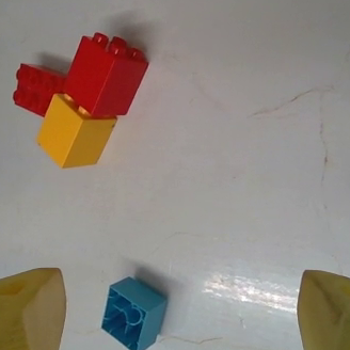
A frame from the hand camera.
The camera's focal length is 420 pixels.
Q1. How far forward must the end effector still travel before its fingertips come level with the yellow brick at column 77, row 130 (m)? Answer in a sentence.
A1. Moving straight along its axis, the tool tip reaches the level of the yellow brick at column 77, row 130 after 0.165 metres.

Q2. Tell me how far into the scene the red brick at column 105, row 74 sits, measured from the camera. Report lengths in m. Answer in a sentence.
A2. The red brick at column 105, row 74 lies at roughly 0.244 metres from the camera.

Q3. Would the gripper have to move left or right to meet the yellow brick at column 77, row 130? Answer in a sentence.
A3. With the gripper as reference, the yellow brick at column 77, row 130 sits to the left.

